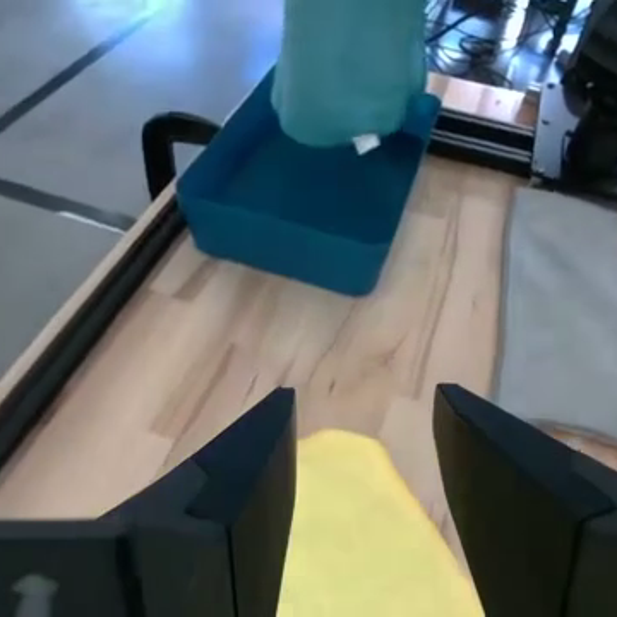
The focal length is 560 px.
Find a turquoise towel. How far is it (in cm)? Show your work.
Position in the image: (350, 67)
Edges: (276, 73), (425, 73)
Span in pixels = 425 - 276 = 149 px
Real span ≈ 14.1 cm
Depth = focal length × real span / span in pixels = 560 × 14.1 / 149 = 53.0 cm
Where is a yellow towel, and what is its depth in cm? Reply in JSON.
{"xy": [369, 566], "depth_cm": 33.6}
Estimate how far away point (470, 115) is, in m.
0.654
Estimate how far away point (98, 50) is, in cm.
250.9
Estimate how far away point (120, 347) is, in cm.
42.8
